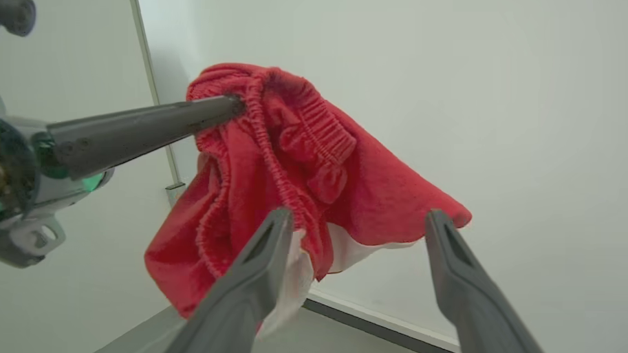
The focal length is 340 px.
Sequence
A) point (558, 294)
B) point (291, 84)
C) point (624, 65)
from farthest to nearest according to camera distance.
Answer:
point (558, 294)
point (624, 65)
point (291, 84)

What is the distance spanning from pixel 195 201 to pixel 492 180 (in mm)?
484

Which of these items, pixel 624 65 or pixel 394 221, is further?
pixel 624 65

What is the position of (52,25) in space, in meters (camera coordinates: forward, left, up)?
(0.605, 0.423, 0.245)

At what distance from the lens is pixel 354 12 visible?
0.60 m

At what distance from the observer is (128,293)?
80.9cm

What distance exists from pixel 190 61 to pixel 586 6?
0.87m

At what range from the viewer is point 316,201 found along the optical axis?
0.19m

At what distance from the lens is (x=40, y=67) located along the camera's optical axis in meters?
0.59

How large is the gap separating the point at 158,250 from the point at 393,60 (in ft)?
1.65

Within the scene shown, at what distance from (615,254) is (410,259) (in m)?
0.35

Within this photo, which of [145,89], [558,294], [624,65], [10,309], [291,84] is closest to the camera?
[291,84]

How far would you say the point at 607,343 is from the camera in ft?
1.51

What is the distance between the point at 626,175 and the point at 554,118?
126mm

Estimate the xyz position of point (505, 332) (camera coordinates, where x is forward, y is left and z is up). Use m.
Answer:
(0.060, -0.038, -0.031)

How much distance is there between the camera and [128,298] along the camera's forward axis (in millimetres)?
809

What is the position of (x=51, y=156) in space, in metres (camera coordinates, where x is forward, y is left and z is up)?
(0.145, 0.103, 0.008)

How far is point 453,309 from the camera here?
0.08 meters

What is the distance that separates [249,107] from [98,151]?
0.07 m

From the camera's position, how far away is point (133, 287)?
2.682 feet

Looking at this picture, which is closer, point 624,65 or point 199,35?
point 624,65

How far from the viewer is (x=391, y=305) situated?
2.428ft

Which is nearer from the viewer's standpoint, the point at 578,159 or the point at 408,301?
the point at 578,159
